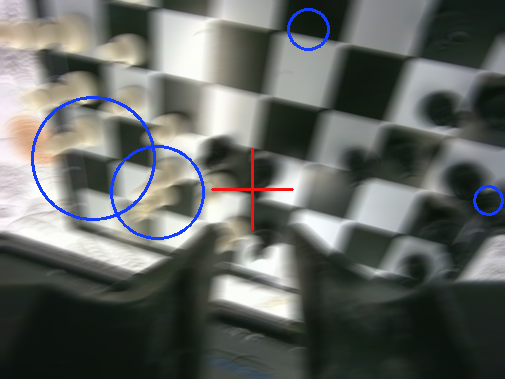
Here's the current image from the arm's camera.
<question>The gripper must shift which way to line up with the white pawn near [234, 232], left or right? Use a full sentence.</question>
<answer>For alignment with the white pawn near [234, 232], the direction of travel is left.</answer>
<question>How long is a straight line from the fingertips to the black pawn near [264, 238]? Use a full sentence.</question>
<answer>The black pawn near [264, 238] lies roughly 0.052 m from the fingertips.</answer>
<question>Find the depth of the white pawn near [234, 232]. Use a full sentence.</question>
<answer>From the viewpoint of this photo, the white pawn near [234, 232] is 0.202 m away.</answer>
